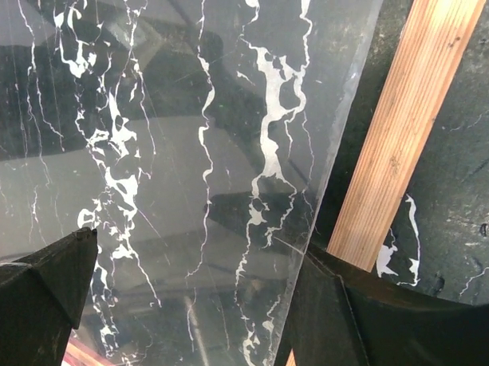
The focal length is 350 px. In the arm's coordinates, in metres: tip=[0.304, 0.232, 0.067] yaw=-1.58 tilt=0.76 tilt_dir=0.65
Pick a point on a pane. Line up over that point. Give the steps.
Pane: at (159, 107)
Where the gripper would land: (234, 202)
Offset right in the picture ≈ -0.046 m
Offset up in the picture ≈ 0.051 m
Picture right, in the arm's axes = (cos(yaw), sin(yaw)) = (cos(-1.58), sin(-1.58)) = (-0.009, -1.000)
Picture up, in the arm's axes = (-sin(yaw), cos(yaw)) = (1.000, -0.009)
Move = offset right × picture right + offset up × picture up = -0.046 × (-0.009, -1.000) + 0.051 × (1.000, -0.009) = (0.051, 0.046) m
Goal = tip + move = (0.304, 0.232) + (0.051, 0.046) = (0.355, 0.278) m
Length of the move = √(0.051² + 0.046²) = 0.069 m
Lined up before moving (within 0.02 m)? 0.069 ≥ 0.02, so no
